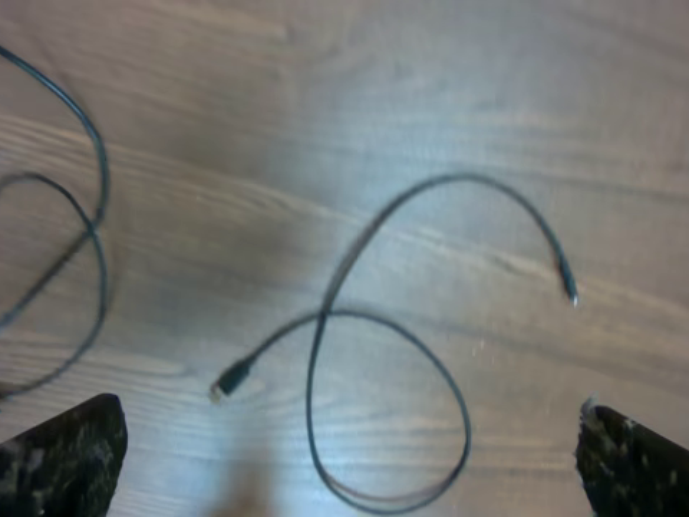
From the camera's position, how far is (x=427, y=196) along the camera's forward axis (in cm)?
39.1

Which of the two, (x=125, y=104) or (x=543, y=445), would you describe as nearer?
(x=125, y=104)

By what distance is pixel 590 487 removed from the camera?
90mm

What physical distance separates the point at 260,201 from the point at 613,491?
1.083ft

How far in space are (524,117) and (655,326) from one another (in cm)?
23.8

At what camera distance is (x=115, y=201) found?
1.207ft

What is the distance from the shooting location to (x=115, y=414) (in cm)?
9.4

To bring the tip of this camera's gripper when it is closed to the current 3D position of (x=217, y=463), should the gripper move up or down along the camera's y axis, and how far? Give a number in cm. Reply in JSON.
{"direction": "down", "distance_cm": 14.5}

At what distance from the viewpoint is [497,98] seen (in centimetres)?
38.4

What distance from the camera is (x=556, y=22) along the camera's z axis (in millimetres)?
380

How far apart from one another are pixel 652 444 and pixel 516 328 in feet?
1.193

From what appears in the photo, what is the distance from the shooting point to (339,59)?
0.368m

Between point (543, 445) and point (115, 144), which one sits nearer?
point (115, 144)

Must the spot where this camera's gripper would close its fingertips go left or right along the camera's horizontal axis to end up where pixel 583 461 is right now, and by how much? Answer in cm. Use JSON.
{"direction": "right", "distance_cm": 4.7}

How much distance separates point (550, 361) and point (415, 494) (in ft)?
0.584

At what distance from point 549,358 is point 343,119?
0.930 feet

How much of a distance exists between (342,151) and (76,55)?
20.9 cm

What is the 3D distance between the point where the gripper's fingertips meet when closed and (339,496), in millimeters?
379

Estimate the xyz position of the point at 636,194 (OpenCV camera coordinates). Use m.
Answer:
(0.263, -0.058, 0.410)

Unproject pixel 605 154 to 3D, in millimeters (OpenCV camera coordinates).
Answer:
(229, -92, 401)

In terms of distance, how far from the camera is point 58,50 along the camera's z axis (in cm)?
34.8

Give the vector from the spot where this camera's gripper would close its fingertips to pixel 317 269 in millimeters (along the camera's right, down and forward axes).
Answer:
(-24, -25, 296)

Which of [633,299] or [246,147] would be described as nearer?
[246,147]

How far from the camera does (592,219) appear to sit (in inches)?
16.10

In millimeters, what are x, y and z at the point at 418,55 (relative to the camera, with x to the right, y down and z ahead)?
(60, -164, 373)

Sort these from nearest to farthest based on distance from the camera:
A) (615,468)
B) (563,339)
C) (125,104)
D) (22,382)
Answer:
(615,468) < (125,104) < (22,382) < (563,339)

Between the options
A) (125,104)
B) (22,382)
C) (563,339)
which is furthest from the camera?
(563,339)
